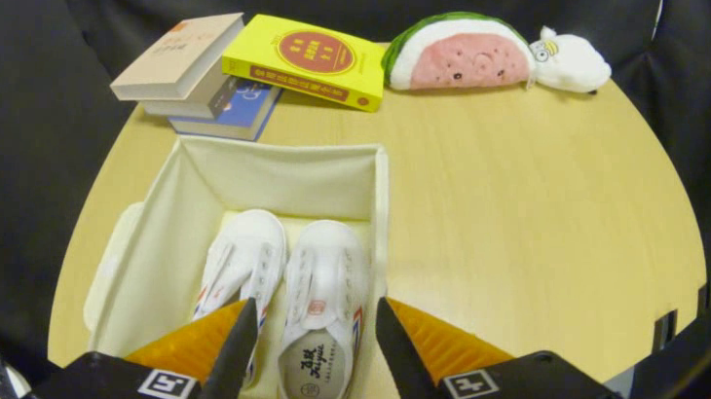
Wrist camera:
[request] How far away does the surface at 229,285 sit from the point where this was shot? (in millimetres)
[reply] I'd estimate 259 mm.
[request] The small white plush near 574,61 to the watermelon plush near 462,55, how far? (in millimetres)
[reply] approx 268 mm
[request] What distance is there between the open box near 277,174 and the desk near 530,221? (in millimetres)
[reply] Roughly 330 mm in a straight line.
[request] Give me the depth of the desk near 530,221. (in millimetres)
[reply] About 377 mm from the camera.
